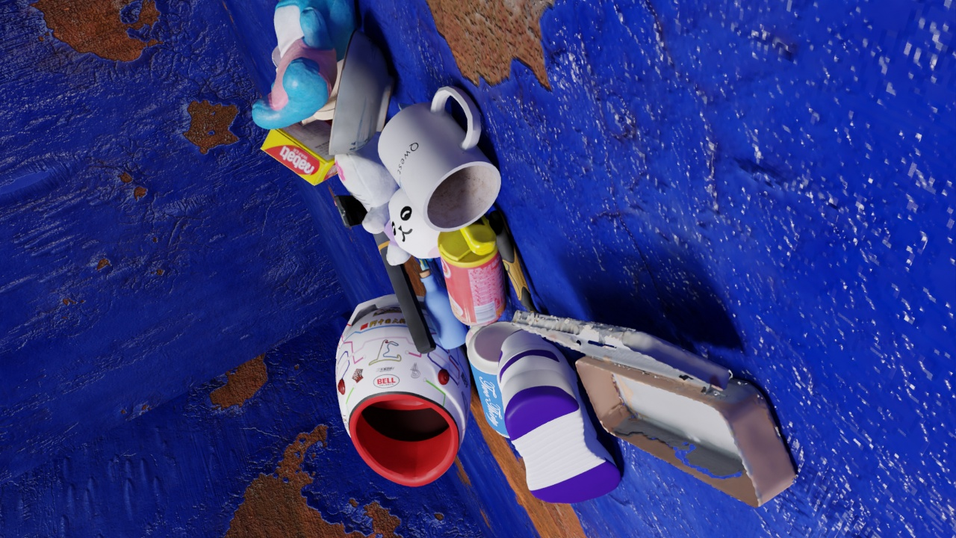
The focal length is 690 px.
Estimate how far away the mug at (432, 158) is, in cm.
65.0
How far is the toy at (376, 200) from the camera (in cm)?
96.9
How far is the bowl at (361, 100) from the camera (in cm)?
80.7
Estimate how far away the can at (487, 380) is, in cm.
82.0
